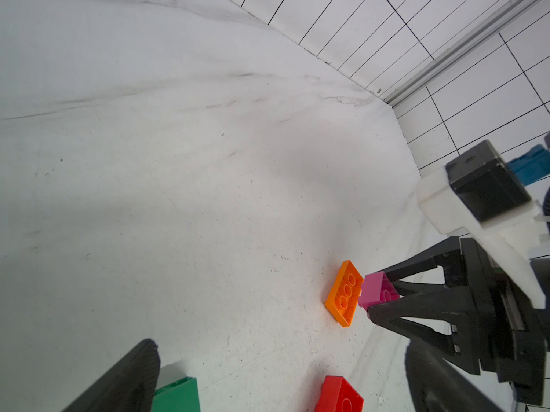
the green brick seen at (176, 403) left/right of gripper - Left
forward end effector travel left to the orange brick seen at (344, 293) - 5.5 inches
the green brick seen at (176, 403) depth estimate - 5.4 inches
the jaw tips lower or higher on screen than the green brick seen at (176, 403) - Higher
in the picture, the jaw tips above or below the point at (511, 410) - Above
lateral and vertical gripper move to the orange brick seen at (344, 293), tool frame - Right by 2.8 inches and down by 4.3 inches
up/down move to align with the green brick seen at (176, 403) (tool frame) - Down by 2.5 inches
